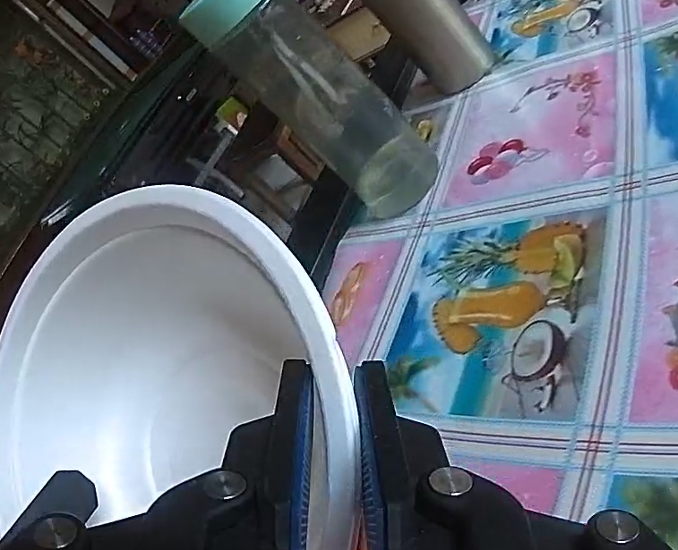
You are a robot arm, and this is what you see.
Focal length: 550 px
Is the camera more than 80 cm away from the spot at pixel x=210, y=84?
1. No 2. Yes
2.
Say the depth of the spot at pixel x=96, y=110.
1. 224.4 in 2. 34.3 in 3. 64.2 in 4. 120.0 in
4.
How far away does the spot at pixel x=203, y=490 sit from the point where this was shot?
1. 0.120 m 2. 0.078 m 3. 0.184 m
2.
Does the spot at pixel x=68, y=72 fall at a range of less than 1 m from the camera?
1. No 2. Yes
1.
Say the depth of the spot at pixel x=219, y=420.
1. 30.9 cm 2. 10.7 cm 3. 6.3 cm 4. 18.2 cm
4.
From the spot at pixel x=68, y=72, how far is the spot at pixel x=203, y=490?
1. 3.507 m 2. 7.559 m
1.
